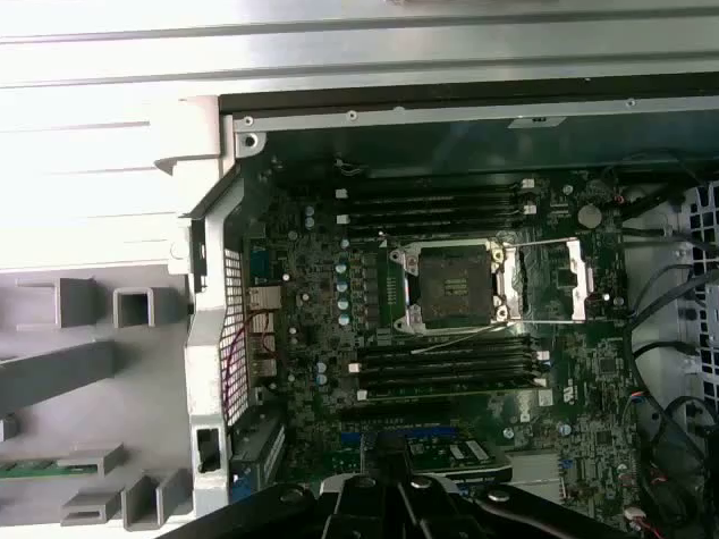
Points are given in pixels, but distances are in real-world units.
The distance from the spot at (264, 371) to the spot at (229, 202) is 0.159 m.
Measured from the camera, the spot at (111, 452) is 0.353 m away.
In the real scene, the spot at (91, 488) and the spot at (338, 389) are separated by 0.219 m, point to point.
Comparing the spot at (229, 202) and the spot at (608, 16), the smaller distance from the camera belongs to the spot at (229, 202).
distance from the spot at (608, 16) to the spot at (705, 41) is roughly 0.088 m
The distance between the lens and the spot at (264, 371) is 0.342 m.
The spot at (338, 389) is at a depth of 0.358 m.
